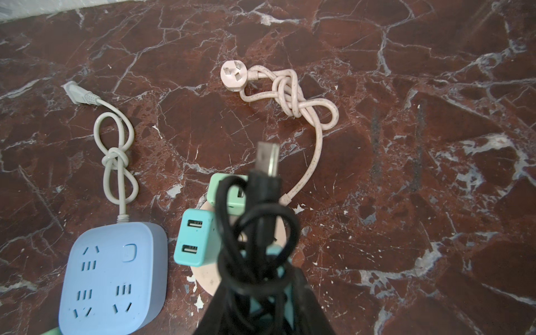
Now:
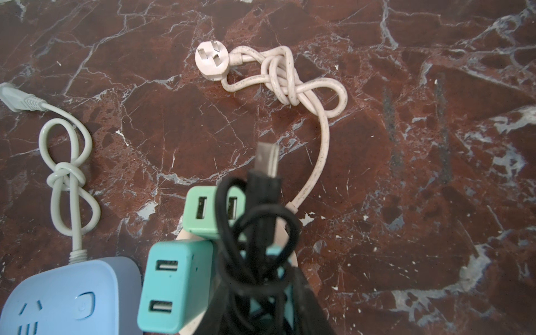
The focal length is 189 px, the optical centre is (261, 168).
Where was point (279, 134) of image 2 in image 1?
[283, 140]
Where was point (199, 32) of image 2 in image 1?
[224, 48]
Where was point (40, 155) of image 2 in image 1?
[93, 140]
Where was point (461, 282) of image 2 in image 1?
[415, 269]
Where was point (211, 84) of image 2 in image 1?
[231, 93]
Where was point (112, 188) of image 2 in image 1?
[148, 171]
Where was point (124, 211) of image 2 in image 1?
[157, 189]
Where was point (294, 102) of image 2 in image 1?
[296, 115]
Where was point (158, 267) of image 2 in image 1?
[189, 224]
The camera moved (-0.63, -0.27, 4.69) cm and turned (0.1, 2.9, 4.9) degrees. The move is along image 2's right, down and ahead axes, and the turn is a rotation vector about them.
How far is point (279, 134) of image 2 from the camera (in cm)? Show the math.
Match in image 1: (283, 140)
Lens distortion: small
Corrected for the turn = (283, 140) rotated by (-0.1, -2.9, -4.9) degrees = (271, 139)
Shift in x = 271 - 279 = -8 px, too small to triangulate
Depth ≈ 20.0 cm
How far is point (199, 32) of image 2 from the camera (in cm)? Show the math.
Match in image 1: (224, 48)
Lens distortion: small, but non-square pixels can throw off triangulation
Depth ≈ 25.6 cm
